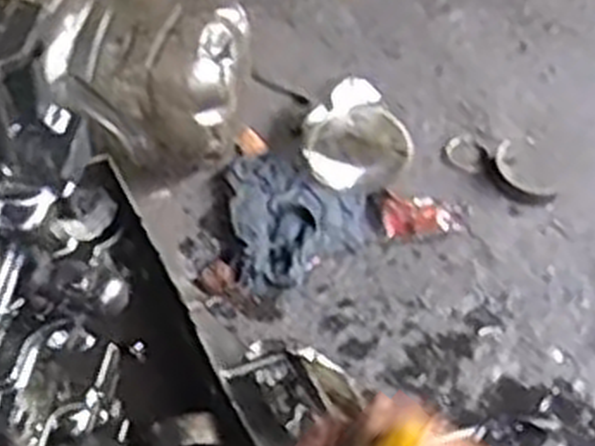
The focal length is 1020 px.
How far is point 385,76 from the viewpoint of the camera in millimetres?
1115

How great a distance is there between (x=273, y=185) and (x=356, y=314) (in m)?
0.158

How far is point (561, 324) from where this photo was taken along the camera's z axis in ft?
3.089

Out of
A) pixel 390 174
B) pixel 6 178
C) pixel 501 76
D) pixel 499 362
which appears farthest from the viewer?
pixel 501 76

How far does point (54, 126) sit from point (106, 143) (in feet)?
1.484

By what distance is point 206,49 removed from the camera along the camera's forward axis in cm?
89.9

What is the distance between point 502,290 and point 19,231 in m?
0.595

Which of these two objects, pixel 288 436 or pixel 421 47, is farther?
pixel 421 47

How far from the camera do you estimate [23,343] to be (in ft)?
1.702

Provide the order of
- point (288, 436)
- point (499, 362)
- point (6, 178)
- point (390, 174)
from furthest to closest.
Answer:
point (390, 174), point (499, 362), point (288, 436), point (6, 178)

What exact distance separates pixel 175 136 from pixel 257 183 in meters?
0.111

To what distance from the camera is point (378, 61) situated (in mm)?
1139

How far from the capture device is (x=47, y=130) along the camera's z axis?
482 millimetres

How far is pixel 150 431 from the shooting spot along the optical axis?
2.755ft

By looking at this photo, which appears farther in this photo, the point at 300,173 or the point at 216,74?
the point at 300,173

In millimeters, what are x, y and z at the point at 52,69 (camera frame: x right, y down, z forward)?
(-219, -138, 907)

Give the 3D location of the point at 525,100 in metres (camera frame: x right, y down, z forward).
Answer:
(0.240, -0.129, 1.115)

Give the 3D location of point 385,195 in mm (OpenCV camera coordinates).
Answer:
(84, -26, 995)

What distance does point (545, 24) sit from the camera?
121.4 cm

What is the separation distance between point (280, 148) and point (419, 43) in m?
0.236

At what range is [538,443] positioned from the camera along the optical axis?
0.859 m

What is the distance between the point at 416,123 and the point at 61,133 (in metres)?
0.638

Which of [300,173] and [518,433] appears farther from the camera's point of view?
[300,173]
